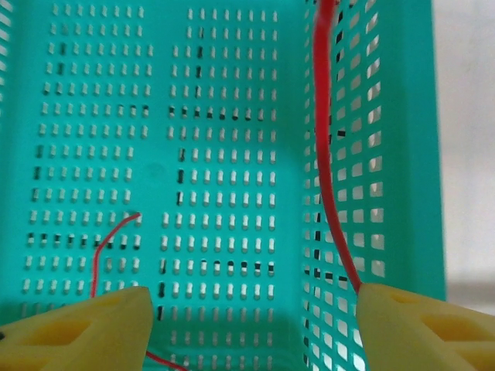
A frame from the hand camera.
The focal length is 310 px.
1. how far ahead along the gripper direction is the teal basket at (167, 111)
14.8 cm along the approach axis.
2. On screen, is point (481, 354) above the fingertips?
No.
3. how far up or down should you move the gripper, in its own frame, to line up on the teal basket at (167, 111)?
Move the gripper 2.5 cm up.
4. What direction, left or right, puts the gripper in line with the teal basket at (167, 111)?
I'm going with left.
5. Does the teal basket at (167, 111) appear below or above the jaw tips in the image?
The teal basket at (167, 111) appears above the jaw tips in the image.
